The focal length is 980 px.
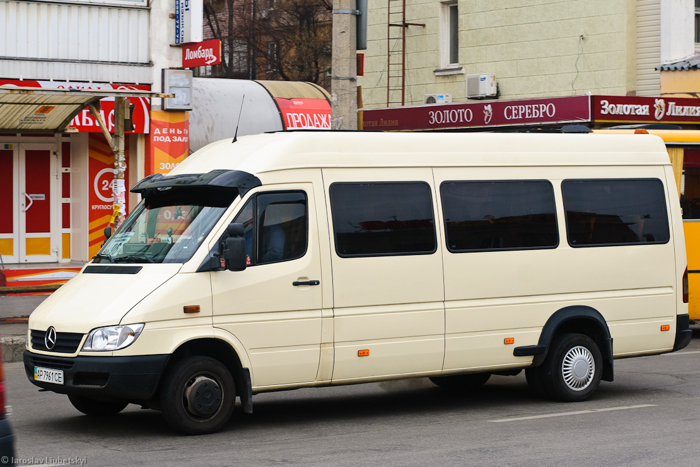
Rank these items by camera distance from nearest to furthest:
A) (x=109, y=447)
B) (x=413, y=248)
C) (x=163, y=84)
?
(x=109, y=447) < (x=413, y=248) < (x=163, y=84)

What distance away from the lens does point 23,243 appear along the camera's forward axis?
18234mm

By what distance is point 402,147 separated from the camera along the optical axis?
338 inches

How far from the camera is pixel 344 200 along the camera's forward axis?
823cm

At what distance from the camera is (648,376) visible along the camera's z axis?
10977mm

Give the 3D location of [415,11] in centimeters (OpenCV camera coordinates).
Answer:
(197, -666, 2925)

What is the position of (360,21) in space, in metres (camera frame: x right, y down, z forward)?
(0.14, -2.84, 13.09)

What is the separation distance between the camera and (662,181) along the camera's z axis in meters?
10.0

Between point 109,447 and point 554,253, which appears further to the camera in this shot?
point 554,253

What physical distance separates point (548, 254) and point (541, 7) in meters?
18.4

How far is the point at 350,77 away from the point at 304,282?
5503 mm

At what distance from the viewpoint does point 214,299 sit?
24.7ft

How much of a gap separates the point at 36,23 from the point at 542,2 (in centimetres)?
1425

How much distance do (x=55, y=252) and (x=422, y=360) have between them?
39.0 ft

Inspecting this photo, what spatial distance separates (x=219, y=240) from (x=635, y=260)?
14.0 ft

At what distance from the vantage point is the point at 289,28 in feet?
143

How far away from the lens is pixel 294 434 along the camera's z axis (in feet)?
25.5

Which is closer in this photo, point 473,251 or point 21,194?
point 473,251

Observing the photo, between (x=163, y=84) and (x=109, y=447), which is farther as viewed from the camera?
(x=163, y=84)

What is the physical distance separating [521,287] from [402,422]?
1692 millimetres

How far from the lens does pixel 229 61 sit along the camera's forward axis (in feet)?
146

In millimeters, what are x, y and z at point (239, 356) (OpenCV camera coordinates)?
(-862, 961, 7648)

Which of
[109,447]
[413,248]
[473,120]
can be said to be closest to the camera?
[109,447]
